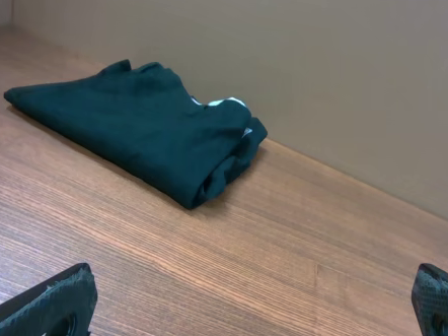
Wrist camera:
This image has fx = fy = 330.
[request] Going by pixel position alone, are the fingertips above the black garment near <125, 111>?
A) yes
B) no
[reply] B
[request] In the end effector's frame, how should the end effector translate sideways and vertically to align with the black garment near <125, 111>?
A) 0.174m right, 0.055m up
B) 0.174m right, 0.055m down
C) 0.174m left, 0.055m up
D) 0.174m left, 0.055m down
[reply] D
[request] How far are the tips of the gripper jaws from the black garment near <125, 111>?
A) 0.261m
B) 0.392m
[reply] B
